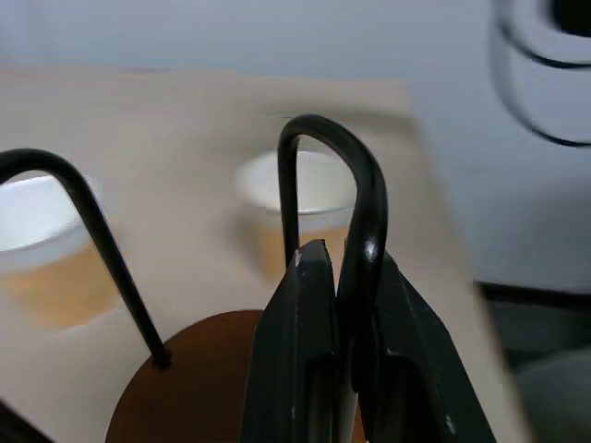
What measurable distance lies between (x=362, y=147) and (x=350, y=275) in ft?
0.085

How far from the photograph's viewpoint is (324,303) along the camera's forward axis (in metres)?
0.067

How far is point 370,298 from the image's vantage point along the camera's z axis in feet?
0.217

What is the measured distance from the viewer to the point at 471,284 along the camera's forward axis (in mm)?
275

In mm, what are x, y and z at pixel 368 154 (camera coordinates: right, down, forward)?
(14, -14, 72)

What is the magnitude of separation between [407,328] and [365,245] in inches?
0.64

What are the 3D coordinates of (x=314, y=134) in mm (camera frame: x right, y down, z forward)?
(4, -21, 85)

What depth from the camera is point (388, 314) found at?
0.066m

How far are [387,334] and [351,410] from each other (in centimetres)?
2.6

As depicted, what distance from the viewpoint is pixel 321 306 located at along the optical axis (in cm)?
6.6

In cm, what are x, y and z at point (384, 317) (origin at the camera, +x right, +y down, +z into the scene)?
(1.6, 1.7, 6.5)

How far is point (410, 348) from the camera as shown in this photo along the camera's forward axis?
60 mm

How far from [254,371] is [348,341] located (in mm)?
19

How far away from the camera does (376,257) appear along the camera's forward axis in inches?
2.57

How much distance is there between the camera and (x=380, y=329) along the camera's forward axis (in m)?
0.063

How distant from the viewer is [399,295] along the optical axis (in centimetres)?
7.0
